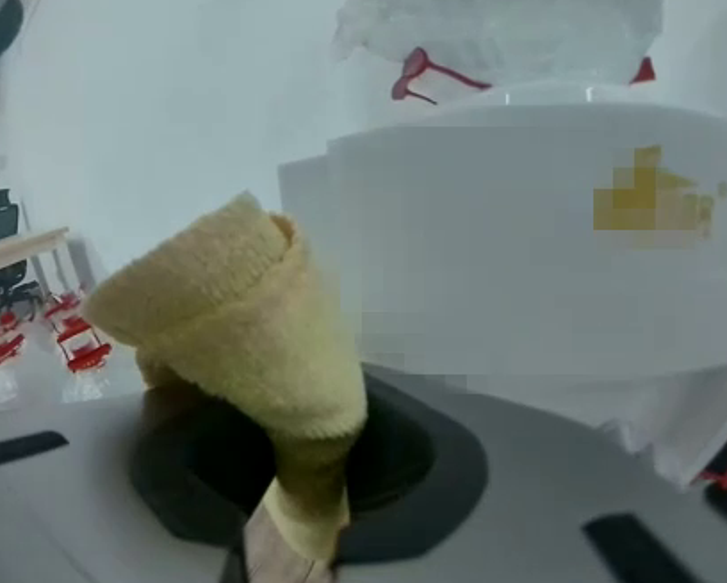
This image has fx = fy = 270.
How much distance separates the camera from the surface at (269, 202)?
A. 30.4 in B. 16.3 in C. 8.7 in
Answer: B
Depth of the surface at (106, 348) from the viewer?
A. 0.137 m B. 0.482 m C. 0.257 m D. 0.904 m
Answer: B
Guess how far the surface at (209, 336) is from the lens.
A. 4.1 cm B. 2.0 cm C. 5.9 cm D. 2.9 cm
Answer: C
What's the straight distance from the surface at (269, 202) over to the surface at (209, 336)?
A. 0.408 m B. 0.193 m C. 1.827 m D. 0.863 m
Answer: A
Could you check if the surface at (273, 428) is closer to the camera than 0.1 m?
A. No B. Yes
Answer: B
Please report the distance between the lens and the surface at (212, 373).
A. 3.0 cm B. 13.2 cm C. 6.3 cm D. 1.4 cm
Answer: C
